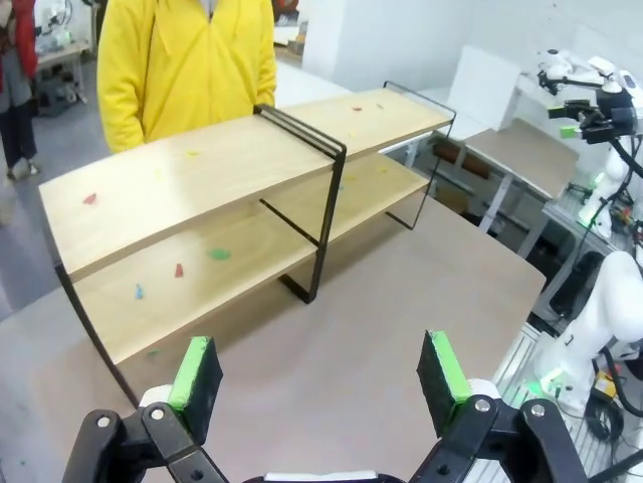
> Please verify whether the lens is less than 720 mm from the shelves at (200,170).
Yes.
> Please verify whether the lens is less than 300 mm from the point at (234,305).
No.
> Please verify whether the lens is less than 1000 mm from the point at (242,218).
Yes.
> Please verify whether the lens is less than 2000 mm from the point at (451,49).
No.
